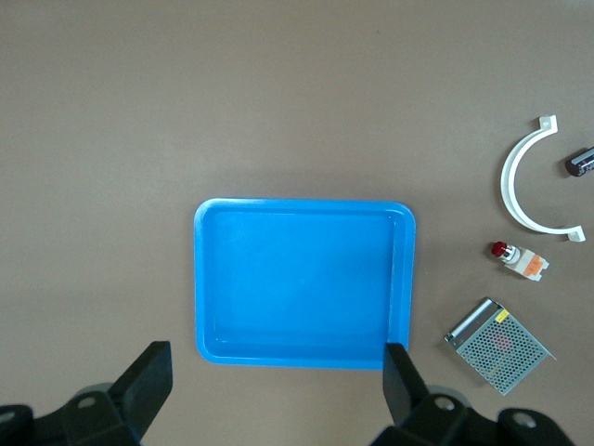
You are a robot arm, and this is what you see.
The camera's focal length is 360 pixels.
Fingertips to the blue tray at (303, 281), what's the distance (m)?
0.419
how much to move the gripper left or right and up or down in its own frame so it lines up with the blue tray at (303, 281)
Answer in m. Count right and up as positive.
[0.016, -0.062]
